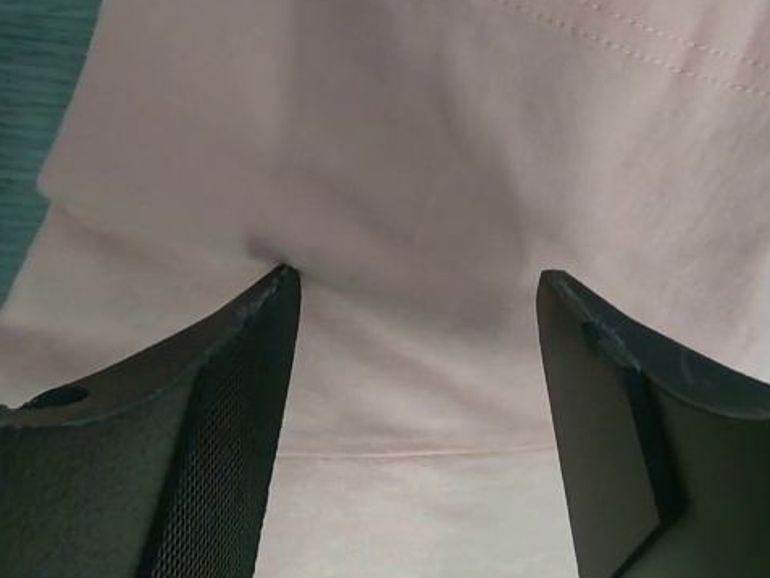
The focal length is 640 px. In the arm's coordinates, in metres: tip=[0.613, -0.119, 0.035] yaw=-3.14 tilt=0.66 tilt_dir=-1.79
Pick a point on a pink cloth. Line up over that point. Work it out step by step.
Pink cloth: at (383, 70)
Where the gripper would land: (417, 263)
Error right in the image ≈ -0.008 m
Error up in the image ≈ 0.047 m
Image right, in the arm's axes = (cos(yaw), sin(yaw)) = (cos(-3.14), sin(-3.14)) = (-1.000, -0.002)
Image up, in the arm's axes = (-sin(yaw), cos(yaw)) = (0.002, -1.000)
Move = error right × image right + error up × image up = -0.008 × (-1.000, -0.002) + 0.047 × (0.002, -1.000) = (0.008, -0.047) m
New position = tip + move = (0.613, -0.119) + (0.008, -0.047) = (0.621, -0.166) m
Length of the move = √(0.008² + (-0.047)²) = 0.048 m
Lined up before the move (within 0.02 m)? 0.048 ≥ 0.02, so no
